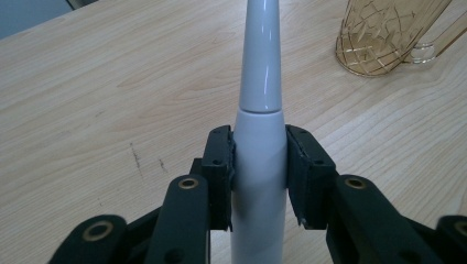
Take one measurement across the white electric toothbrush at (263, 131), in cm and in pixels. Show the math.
Actual size ≈ 1.9 cm
Edge pixels: (234, 131), (285, 132)
Size in pixels = √((285 − 234)² + (132 − 131)²) = 51 px
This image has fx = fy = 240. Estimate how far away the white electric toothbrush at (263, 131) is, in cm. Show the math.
Distance = focal length × actual size ÷ size in pixels = 240 × 1.9 ÷ 51 = 8.9 cm
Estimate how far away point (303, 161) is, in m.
0.079
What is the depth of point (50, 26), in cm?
34.1
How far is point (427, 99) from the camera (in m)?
0.236
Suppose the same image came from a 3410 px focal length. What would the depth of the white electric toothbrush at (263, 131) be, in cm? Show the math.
Distance = focal length × actual size ÷ size in pixels = 3410 × 1.9 ÷ 51 = 127.0 cm
